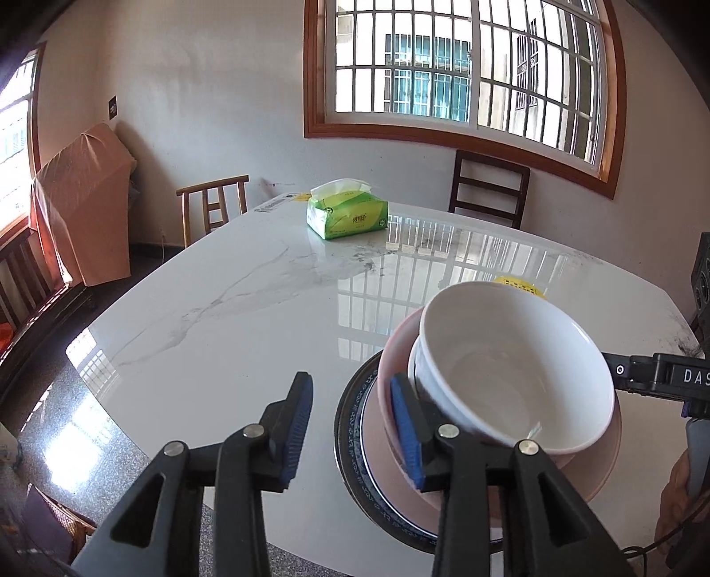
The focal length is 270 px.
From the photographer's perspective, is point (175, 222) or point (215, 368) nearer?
point (215, 368)

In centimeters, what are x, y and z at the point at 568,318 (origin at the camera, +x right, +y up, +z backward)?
(14.1, -0.7, -13.4)

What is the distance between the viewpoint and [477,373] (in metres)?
0.153

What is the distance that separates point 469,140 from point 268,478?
49.14 inches

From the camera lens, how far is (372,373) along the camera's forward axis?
22.0 cm

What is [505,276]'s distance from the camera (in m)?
0.399

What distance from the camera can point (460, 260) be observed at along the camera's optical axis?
0.436 metres

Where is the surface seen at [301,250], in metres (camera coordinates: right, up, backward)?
(-0.083, 0.097, -0.450)

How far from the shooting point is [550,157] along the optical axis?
0.865 meters

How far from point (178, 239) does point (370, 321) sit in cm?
197.3

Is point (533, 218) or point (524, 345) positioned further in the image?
point (533, 218)

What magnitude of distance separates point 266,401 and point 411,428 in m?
0.180

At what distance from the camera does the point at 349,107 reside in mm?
1141

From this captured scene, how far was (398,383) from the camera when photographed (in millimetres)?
103

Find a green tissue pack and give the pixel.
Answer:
(346, 215)

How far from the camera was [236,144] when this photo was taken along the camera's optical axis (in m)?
1.200

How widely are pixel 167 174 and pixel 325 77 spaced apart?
1229 millimetres

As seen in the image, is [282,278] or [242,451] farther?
[282,278]

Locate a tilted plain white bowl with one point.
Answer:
(510,368)
